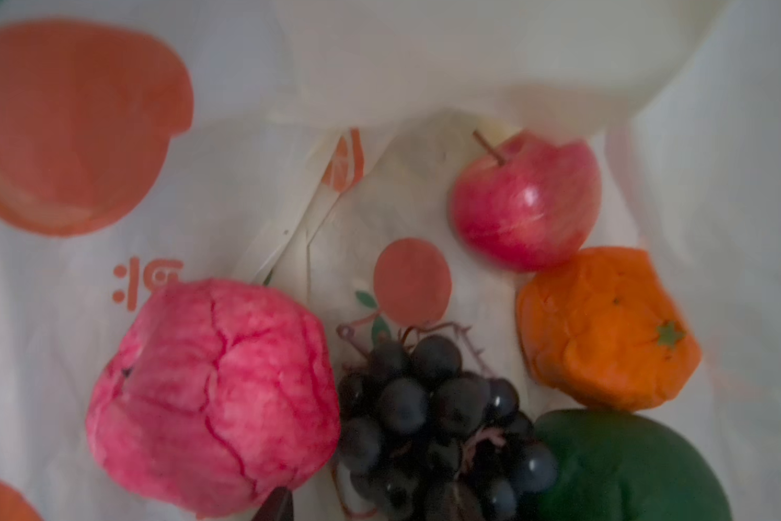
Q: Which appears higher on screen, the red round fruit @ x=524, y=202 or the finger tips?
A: the red round fruit @ x=524, y=202
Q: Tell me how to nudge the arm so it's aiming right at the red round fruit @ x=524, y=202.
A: right by 2.8 in; up by 2.1 in
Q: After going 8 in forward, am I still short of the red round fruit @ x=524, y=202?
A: no
